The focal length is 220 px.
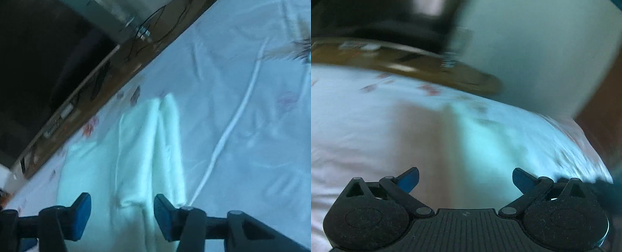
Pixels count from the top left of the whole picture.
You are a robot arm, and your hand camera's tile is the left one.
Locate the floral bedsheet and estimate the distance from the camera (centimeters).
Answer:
[279,122], 17.7 centimeters

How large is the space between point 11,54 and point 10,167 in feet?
2.975

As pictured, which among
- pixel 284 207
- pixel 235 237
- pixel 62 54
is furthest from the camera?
pixel 62 54

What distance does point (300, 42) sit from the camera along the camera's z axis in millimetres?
196

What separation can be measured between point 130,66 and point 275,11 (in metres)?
0.648

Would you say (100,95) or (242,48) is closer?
(242,48)

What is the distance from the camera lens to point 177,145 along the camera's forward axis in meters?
0.248

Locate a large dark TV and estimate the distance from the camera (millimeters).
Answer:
(17,62), 848 millimeters

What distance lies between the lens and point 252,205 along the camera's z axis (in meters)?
0.153

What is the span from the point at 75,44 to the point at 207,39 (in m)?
0.674

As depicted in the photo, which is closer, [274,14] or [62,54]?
[274,14]

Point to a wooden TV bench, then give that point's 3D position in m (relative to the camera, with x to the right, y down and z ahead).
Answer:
(105,89), at (-0.201, -0.153, 0.893)

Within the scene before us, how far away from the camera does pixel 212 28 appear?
35.3 centimetres

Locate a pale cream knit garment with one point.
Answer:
(146, 152)

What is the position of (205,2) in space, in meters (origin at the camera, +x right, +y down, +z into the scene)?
(0.192, -0.445, 0.704)

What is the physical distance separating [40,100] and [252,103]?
1044mm

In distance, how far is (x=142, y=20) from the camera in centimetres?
97.5

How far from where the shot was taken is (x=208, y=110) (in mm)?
253

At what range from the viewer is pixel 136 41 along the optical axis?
3.127ft

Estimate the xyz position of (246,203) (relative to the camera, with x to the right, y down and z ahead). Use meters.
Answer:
(0.073, 0.058, 0.157)

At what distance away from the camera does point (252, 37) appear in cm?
26.3
